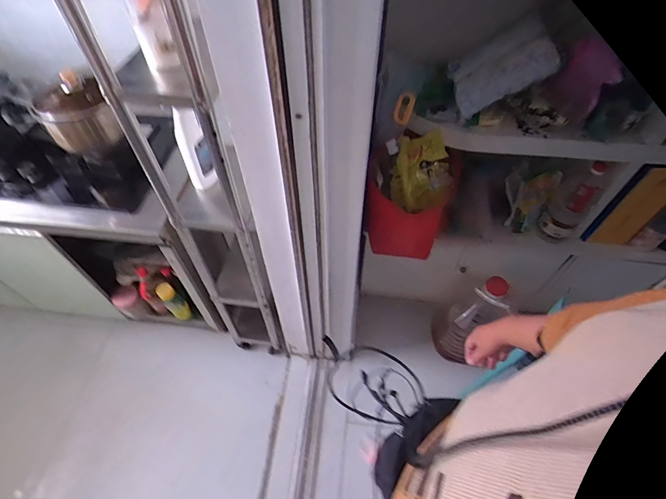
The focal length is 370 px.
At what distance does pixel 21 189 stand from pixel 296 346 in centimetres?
98.1

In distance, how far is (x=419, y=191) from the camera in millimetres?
977

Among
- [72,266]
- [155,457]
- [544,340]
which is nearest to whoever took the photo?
[544,340]

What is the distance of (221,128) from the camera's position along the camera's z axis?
0.658 metres

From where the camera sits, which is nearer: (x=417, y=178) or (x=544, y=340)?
(x=544, y=340)

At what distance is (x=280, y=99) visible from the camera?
23.25 inches

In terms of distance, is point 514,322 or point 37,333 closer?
point 514,322

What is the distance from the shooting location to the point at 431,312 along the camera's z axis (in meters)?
1.568

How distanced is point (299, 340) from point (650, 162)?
1.161 m

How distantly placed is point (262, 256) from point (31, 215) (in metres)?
0.662

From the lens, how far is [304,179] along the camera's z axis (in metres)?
0.719

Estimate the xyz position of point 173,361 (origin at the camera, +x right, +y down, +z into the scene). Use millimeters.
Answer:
(-652, 457, 1518)

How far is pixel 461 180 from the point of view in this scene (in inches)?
43.71

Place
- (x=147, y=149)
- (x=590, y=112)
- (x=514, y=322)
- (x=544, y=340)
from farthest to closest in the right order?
(x=590, y=112) > (x=147, y=149) > (x=514, y=322) > (x=544, y=340)

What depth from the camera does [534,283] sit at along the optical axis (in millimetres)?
1293

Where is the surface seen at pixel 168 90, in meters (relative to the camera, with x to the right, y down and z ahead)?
(-0.308, -0.297, 0.694)

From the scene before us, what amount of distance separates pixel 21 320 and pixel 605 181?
80.04 inches

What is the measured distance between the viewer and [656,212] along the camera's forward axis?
3.427ft

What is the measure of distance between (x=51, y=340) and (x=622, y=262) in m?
2.066

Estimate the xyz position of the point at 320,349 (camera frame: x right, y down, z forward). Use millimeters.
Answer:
(-48, 378, 1399)

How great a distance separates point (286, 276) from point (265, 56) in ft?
1.918

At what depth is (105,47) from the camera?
0.932 metres

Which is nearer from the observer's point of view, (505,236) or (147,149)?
(147,149)
